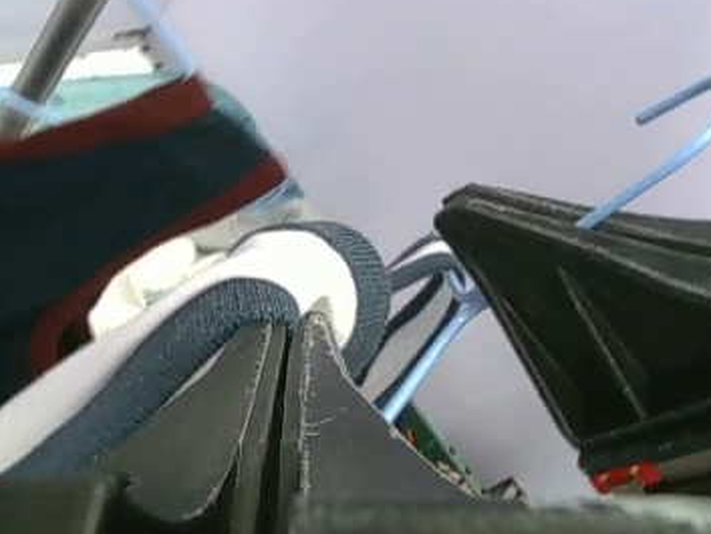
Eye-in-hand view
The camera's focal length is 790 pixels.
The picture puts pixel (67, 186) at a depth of 359 mm.
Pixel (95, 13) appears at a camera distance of 397 mm.
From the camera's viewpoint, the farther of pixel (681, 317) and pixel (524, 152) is pixel (524, 152).
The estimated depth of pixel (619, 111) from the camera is 768 mm.
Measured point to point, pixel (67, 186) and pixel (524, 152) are 572 mm apart.
